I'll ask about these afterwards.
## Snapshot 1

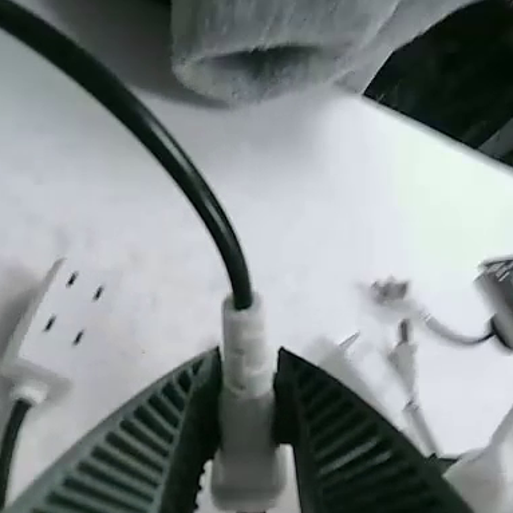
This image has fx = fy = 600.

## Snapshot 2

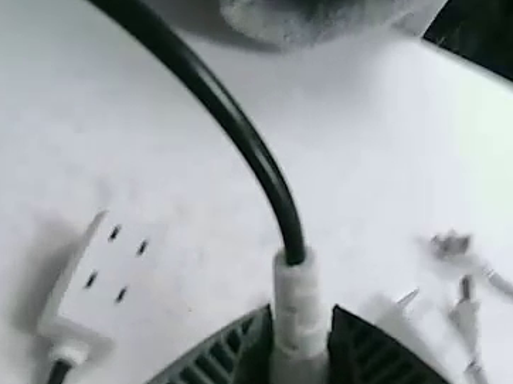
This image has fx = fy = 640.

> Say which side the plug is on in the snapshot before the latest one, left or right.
left
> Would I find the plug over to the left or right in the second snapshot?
left
